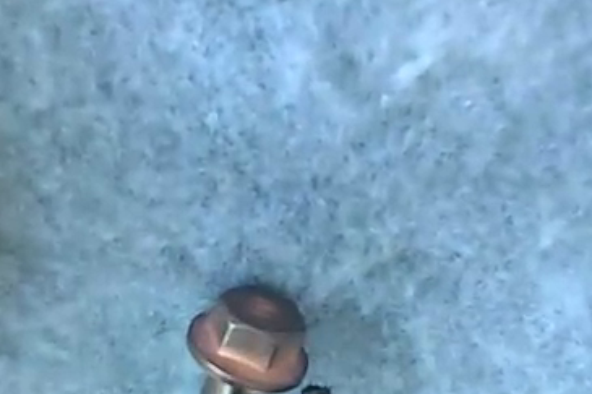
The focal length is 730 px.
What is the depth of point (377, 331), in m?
0.131
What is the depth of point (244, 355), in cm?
11.7
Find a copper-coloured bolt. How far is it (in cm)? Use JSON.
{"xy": [247, 342], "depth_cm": 11.7}
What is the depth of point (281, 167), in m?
0.115
